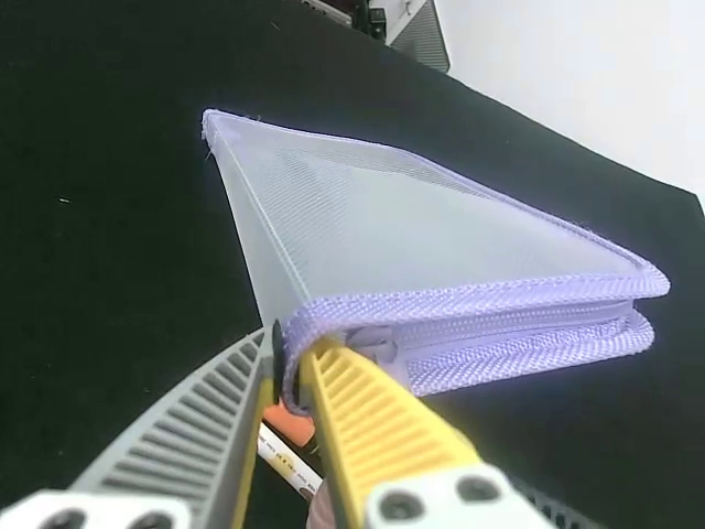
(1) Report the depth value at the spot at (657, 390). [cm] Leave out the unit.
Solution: 40.5
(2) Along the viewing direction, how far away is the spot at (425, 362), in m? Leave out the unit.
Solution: 0.147
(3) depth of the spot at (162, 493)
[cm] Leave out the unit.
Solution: 7.7
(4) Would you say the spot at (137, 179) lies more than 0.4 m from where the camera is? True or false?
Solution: False
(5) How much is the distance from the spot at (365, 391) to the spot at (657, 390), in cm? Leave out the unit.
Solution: 39.9
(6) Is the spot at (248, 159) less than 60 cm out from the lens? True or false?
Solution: True
